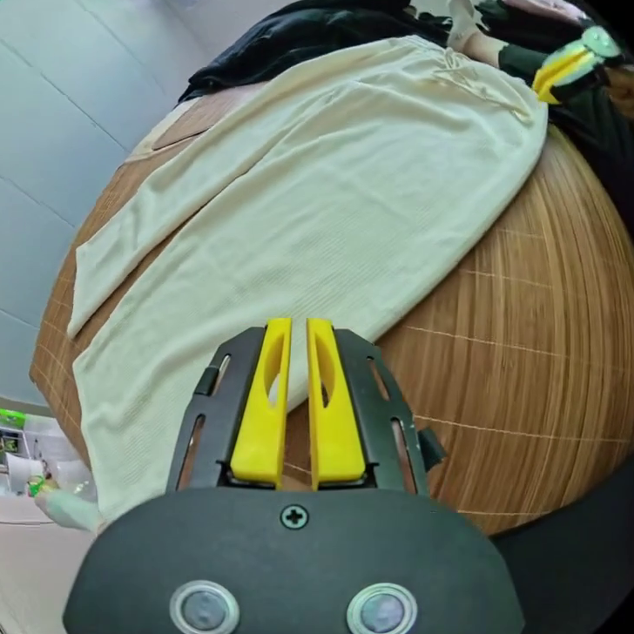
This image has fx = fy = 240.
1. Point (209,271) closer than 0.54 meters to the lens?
yes
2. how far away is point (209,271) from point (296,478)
0.29 meters
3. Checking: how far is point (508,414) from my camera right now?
0.19 meters
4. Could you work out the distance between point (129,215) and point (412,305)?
0.69 meters
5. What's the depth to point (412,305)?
0.24 meters
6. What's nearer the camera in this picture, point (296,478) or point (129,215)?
point (296,478)
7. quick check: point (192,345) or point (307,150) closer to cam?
point (192,345)
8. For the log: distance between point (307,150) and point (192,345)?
0.34 meters
